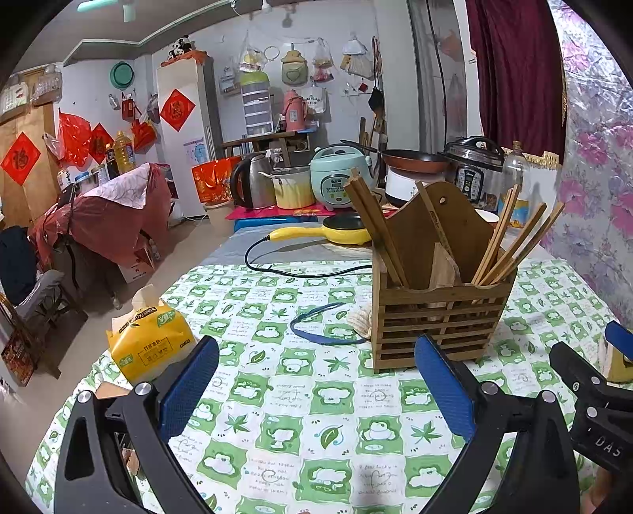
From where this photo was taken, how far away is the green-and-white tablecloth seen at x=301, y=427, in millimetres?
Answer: approx. 203 mm
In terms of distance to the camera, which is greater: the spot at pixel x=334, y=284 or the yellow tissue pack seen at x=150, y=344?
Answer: the spot at pixel x=334, y=284
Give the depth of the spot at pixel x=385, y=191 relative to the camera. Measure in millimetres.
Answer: approx. 824 mm
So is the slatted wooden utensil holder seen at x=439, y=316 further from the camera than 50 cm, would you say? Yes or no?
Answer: no
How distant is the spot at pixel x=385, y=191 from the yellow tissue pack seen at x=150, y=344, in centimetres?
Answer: approx. 82.9 cm
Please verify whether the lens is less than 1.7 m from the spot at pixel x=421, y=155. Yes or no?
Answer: yes
